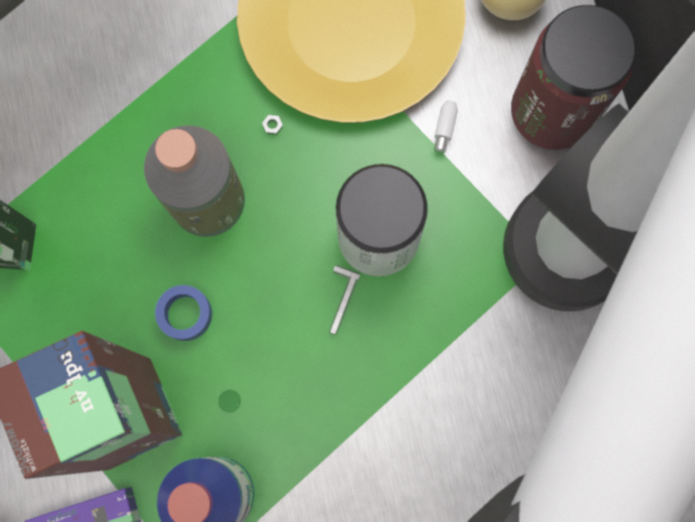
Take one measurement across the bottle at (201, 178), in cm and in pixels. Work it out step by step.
Real size ≈ 6.5 cm
Endpoints: (158, 199), (232, 164)
Size in pixels = √((232 − 158)² + (199 − 164)²) = 82 px
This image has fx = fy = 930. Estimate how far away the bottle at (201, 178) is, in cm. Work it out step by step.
Distance from the camera = focal length × real size / size in pixels = 930 × 6.5 / 82 = 73.7 cm
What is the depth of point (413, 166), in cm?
85.8
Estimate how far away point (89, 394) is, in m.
0.611
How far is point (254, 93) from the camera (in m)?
0.873
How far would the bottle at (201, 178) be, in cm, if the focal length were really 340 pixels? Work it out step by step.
Distance from the camera = focal length × real size / size in pixels = 340 × 6.5 / 82 = 27.0 cm
